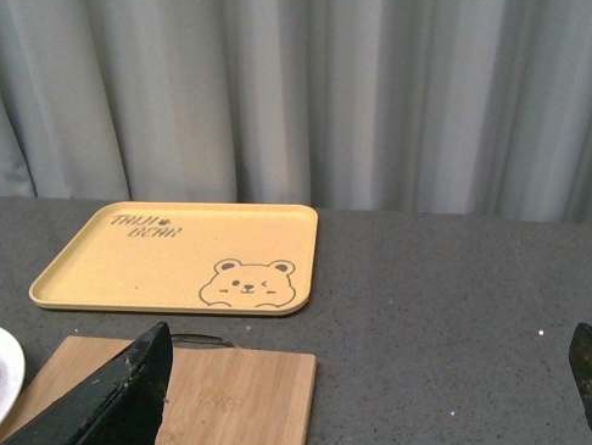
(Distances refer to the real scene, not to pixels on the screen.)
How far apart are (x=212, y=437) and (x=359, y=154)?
17.39 inches

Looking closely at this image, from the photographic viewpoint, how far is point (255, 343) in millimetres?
482

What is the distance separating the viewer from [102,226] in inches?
27.37

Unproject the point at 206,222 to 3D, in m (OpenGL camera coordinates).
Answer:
(-0.126, 0.000, -0.693)

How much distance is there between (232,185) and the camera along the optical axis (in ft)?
2.404

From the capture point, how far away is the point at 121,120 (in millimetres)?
709

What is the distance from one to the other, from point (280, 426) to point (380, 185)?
1.386 ft

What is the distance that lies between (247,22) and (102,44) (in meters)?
0.202

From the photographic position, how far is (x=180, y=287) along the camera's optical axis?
565 mm

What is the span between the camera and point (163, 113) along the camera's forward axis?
26.07 inches

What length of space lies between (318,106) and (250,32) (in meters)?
0.137

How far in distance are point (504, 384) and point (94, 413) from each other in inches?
16.82

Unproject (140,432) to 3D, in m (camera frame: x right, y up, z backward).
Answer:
(-0.027, -0.037, -0.086)

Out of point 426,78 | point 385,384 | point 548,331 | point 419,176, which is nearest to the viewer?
point 385,384

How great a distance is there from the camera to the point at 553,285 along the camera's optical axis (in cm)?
54.3

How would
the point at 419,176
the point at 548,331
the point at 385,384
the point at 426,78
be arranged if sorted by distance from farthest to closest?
the point at 419,176, the point at 426,78, the point at 548,331, the point at 385,384

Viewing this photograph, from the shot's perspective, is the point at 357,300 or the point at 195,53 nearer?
the point at 357,300

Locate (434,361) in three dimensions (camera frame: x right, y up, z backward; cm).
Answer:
(13.0, -13.1, -44.8)

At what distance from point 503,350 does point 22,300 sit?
1.707 feet

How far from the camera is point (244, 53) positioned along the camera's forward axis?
25.15 inches

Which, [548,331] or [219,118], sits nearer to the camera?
[548,331]

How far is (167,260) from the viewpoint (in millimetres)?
615

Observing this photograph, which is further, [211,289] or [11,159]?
[11,159]
